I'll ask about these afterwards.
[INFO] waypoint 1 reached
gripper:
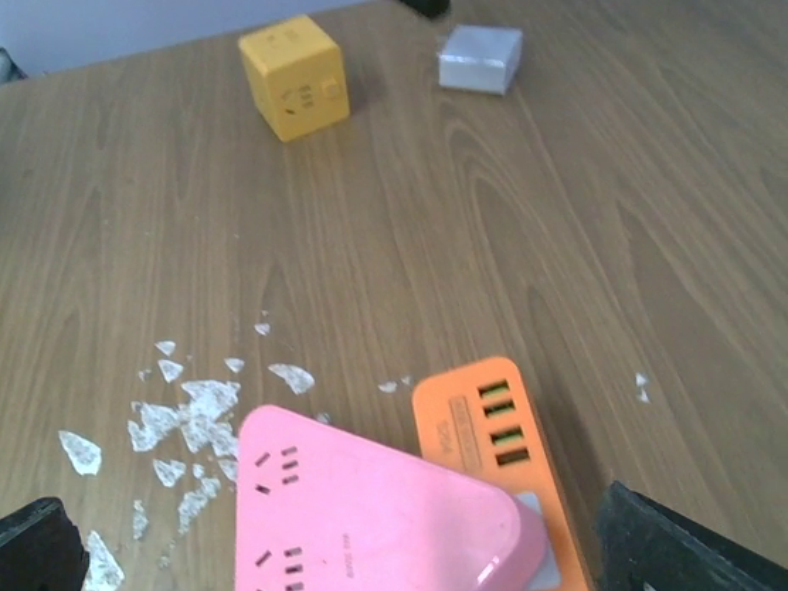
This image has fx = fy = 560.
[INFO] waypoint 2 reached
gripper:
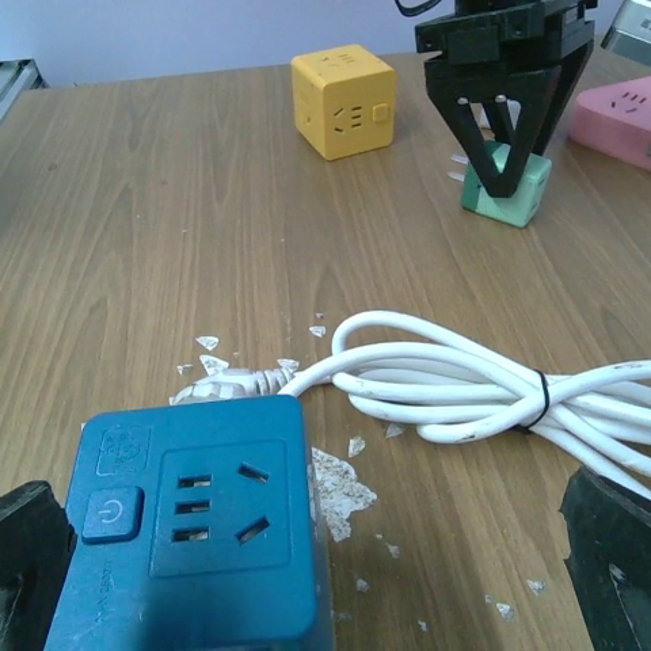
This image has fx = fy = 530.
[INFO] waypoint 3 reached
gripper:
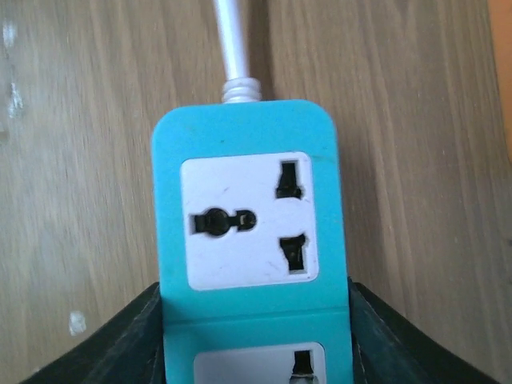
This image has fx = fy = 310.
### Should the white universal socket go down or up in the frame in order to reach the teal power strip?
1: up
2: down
2

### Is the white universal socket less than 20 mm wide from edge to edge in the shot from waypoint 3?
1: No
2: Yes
1

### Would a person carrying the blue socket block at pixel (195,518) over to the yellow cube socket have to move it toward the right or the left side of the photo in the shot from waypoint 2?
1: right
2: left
1

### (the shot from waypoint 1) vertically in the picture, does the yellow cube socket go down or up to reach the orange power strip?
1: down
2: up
1

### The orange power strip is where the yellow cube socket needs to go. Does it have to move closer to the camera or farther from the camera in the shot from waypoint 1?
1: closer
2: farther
1

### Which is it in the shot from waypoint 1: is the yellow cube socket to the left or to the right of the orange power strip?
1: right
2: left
2

